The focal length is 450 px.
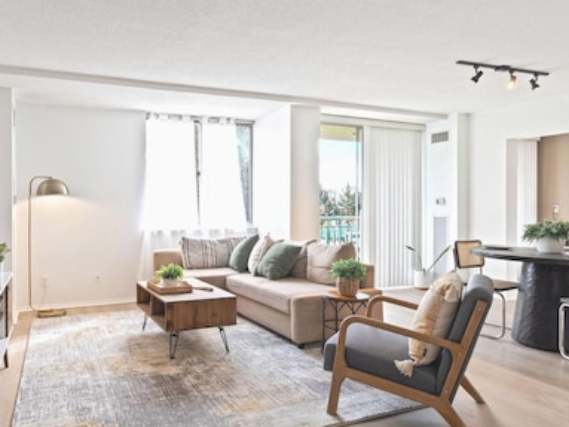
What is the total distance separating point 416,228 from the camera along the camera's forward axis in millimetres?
7490

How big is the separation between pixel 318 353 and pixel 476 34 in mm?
2744

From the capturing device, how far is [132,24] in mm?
3109

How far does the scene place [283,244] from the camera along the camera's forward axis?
486cm

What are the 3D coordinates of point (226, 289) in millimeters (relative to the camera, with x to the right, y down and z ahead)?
(-661, 841, 4956)

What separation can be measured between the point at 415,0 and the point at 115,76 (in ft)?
9.25

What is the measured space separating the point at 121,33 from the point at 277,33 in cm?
117

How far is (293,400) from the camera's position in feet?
9.10

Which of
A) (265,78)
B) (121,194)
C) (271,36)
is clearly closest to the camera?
(271,36)

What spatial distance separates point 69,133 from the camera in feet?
17.2

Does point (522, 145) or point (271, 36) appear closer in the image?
point (271, 36)

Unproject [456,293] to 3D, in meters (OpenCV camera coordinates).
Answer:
(0.86, 0.41, 2.44)

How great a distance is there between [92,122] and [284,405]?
4257 millimetres

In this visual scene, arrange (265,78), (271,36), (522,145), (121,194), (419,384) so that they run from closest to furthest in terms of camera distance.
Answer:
(419,384) → (271,36) → (265,78) → (121,194) → (522,145)

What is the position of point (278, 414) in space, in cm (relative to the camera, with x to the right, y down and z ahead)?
(-5, 114, 258)

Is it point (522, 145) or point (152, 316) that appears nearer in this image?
point (152, 316)

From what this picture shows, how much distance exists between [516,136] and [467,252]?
1.99 metres

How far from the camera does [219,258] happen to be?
5550mm

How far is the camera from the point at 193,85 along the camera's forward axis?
4801 mm

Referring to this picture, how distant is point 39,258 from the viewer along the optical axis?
5054 millimetres

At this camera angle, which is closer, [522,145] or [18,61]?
[18,61]

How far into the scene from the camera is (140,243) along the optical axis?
567cm

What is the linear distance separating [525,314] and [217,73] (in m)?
3.53
